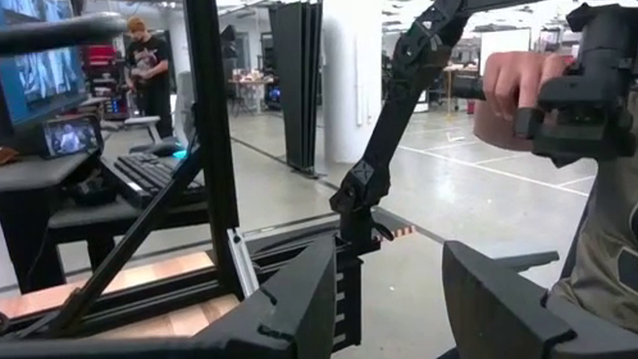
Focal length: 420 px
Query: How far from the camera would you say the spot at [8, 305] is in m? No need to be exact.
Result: 0.65 m
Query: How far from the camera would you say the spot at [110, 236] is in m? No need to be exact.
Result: 0.86 m
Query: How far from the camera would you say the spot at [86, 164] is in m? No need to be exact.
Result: 1.10 m
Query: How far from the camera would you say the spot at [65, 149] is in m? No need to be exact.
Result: 1.03 m
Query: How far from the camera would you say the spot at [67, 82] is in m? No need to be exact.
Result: 1.12 m
